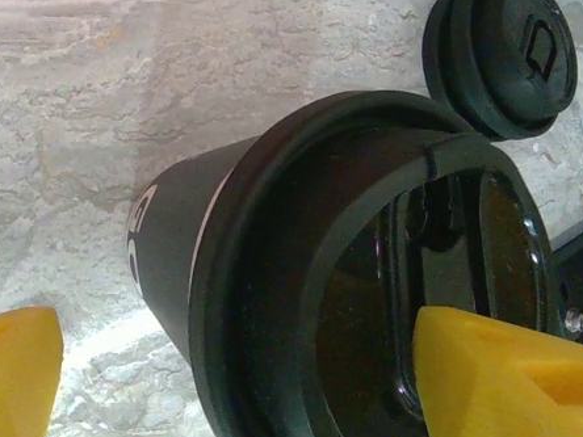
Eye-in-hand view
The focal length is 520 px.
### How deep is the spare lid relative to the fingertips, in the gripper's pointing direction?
167 millimetres.

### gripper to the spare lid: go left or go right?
Right.

